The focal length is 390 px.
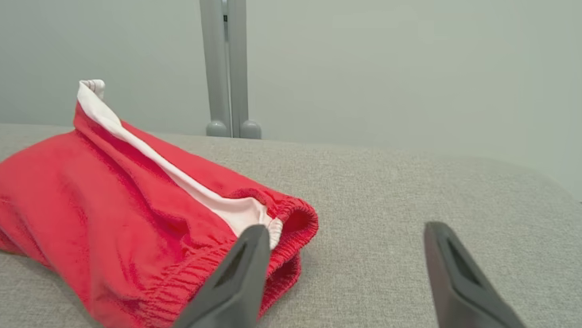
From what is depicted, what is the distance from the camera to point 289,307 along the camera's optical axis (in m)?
0.23

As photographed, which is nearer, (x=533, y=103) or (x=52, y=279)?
(x=52, y=279)

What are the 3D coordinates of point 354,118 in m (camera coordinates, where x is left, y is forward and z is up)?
(-0.121, 0.745, 0.086)

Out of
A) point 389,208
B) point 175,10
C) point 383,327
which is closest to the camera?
point 383,327

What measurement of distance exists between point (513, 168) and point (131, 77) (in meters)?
0.61

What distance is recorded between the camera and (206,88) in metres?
0.72

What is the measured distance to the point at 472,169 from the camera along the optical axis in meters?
0.40

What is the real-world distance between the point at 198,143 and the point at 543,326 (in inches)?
13.44

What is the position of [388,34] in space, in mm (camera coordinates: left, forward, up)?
(-168, 682, 221)

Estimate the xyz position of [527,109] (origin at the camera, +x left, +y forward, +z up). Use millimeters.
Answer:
(-457, 727, 107)

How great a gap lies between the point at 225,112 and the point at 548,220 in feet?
1.83

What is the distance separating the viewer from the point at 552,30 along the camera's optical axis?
2.188 ft

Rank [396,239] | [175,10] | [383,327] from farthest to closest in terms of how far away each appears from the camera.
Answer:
[175,10] > [396,239] > [383,327]

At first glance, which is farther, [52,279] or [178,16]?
[178,16]

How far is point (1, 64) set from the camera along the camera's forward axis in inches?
27.90

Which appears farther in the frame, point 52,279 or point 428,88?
point 428,88

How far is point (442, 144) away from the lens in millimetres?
763

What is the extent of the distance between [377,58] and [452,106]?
6.87 inches

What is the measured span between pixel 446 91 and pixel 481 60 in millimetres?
79

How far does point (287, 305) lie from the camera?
0.23 metres

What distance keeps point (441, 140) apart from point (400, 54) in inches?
7.48

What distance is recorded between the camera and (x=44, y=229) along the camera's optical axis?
0.22 meters

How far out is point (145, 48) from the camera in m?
0.69
